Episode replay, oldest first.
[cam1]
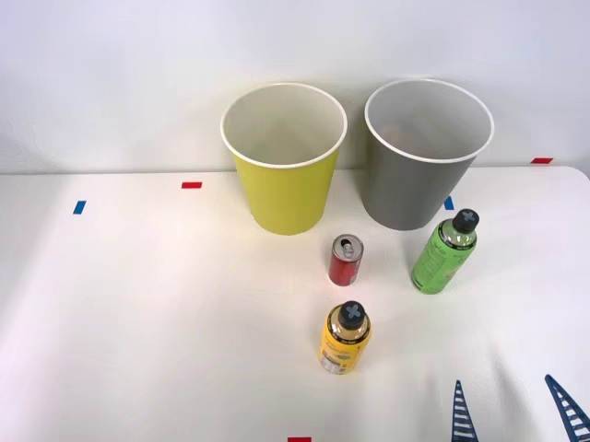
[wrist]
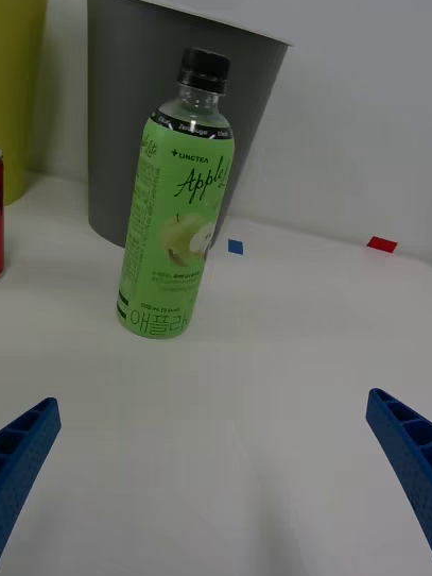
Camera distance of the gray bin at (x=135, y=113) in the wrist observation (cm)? 37.1
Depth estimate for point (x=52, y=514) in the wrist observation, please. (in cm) 20.3
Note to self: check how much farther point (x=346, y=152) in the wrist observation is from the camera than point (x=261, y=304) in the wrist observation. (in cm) 14.3
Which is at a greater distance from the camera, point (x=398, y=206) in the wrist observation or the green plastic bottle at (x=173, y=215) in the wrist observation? point (x=398, y=206) in the wrist observation
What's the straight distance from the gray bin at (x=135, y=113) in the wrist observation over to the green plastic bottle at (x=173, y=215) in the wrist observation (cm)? 15.1
